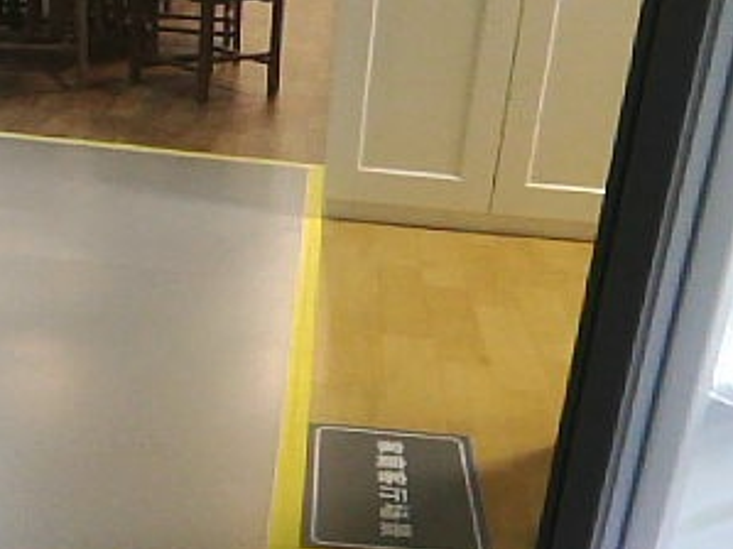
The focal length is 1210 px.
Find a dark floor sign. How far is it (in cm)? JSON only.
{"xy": [391, 488], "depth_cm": 210.6}
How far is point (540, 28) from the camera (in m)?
3.394
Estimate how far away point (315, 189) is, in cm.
377.1
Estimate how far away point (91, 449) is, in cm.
213.9
